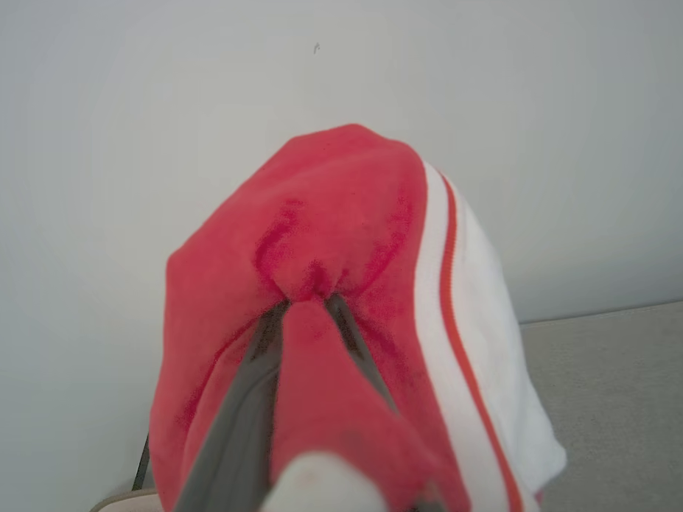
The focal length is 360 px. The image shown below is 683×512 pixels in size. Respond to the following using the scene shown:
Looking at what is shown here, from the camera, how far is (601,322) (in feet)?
1.456

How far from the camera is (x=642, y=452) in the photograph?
13.64 inches

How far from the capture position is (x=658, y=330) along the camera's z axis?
16.69 inches

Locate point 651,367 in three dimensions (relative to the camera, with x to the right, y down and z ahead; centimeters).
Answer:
(32.8, 11.9, 39.8)

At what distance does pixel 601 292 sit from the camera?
56.8cm

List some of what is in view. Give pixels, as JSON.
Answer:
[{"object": "garment", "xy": [343, 211]}]

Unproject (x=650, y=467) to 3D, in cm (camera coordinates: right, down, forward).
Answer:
(27.9, 19.1, 33.7)

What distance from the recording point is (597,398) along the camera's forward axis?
1.266 feet

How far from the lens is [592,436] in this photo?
0.363m

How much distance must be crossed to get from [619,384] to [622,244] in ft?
0.664

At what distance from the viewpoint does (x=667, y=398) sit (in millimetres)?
375

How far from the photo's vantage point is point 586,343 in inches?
16.91
